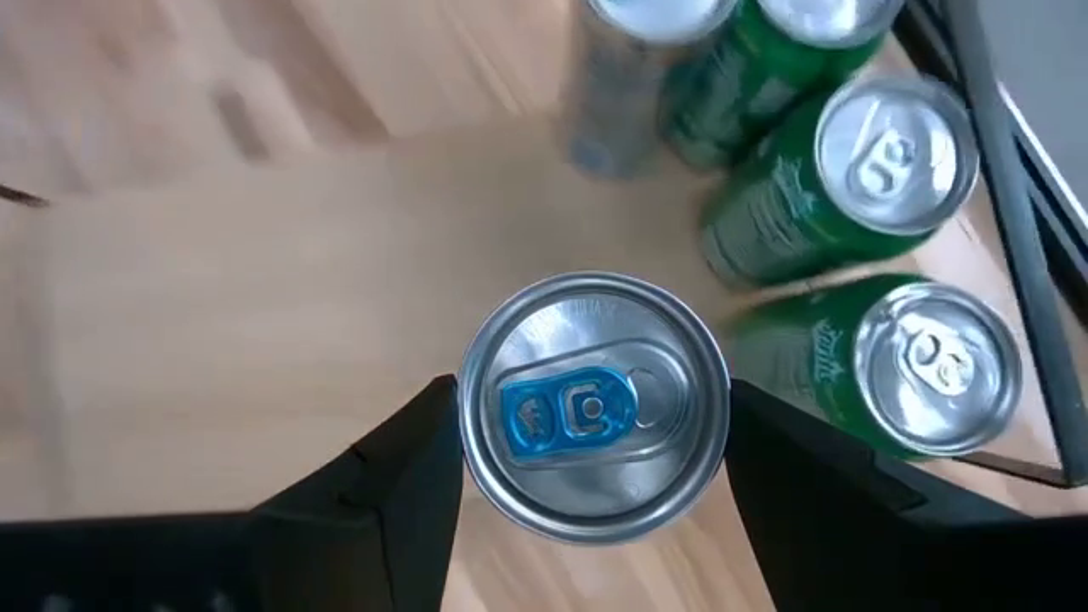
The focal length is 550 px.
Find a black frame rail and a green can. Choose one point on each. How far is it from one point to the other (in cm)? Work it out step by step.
Black frame rail: pixel (1032, 235), depth ≈ 16.4 cm
Green can: pixel (855, 179), depth ≈ 17.3 cm
Gap in the image plane ≈ 5.2 cm
Depth gap = 17.3 - 16.4 = 0.9 cm
Straight-line distance = √(gap in the image plane² + depth gap²) = √(5.2² + 0.9²) = 5.3 cm
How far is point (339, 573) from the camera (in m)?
0.05
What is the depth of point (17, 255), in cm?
29.1
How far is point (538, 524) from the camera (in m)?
0.10
